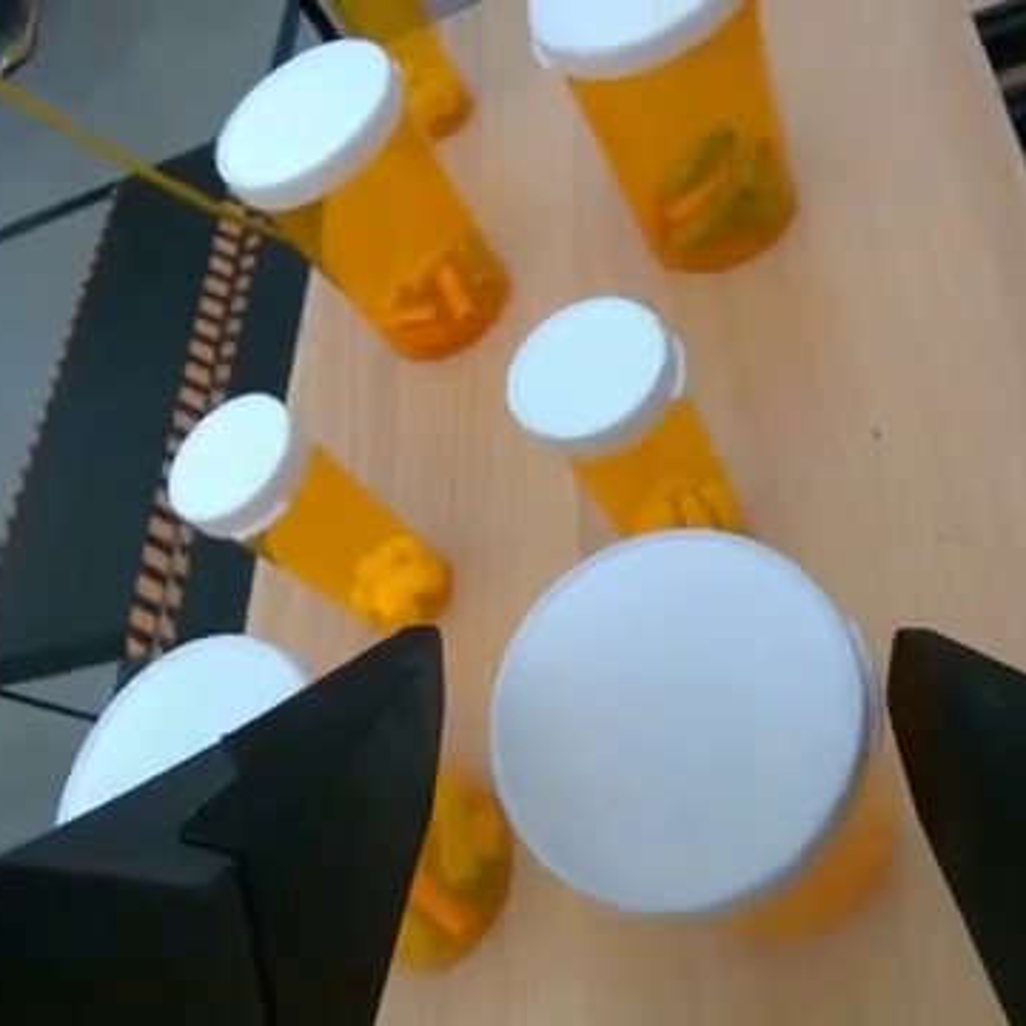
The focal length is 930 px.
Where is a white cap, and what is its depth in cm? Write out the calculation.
Pixel: (682, 702)
Endpoints: (592, 896), (767, 547)
Span in the image = sqrt((767 - 592)^2 + (896 - 547)^2) = 390 px
Real span ≈ 4.4 cm
Depth = focal length * real span / span in the image = 930 * 4.4 / 390 = 10.5 cm
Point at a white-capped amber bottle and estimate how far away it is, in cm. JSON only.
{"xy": [602, 400], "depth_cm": 13.7}
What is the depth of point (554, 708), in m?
0.110
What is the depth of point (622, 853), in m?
0.099
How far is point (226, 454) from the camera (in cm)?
16.3
